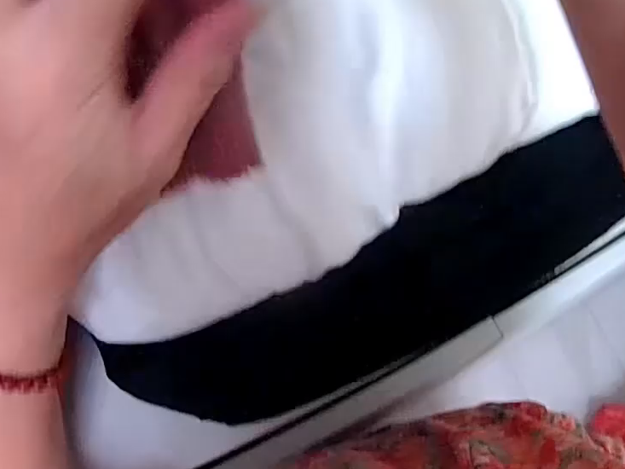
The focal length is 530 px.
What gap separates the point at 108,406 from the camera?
31.7cm

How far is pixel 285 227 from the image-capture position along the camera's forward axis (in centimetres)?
26.3

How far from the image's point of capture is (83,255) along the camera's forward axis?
154 millimetres

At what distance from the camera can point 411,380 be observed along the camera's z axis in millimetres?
377

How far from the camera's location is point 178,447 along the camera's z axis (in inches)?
12.35

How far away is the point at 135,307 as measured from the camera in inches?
10.61

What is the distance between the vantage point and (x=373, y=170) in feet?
0.879
